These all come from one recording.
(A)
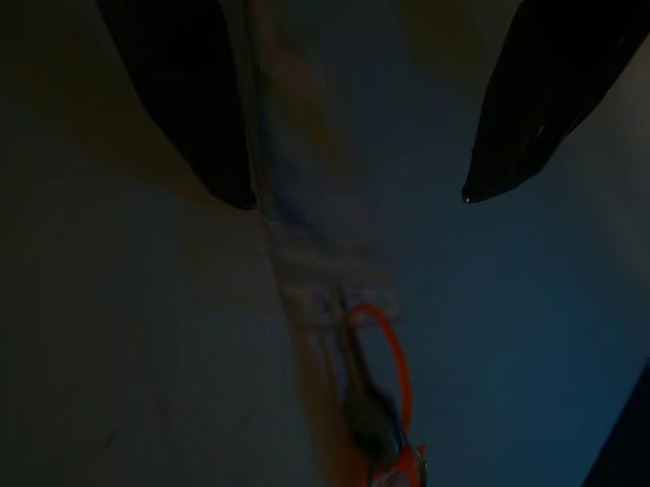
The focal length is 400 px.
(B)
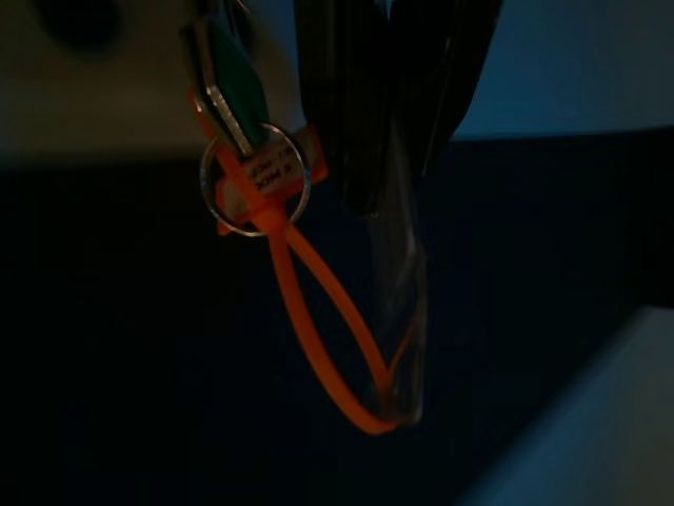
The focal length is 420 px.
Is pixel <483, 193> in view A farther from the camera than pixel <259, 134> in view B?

Yep.

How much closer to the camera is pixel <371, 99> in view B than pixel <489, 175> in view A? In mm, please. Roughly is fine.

24

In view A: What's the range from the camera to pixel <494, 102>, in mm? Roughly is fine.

89

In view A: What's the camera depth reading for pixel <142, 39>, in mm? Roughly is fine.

63

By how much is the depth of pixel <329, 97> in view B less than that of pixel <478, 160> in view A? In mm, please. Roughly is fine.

27

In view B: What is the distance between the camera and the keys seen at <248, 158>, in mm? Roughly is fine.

84

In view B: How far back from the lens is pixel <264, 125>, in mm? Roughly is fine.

83

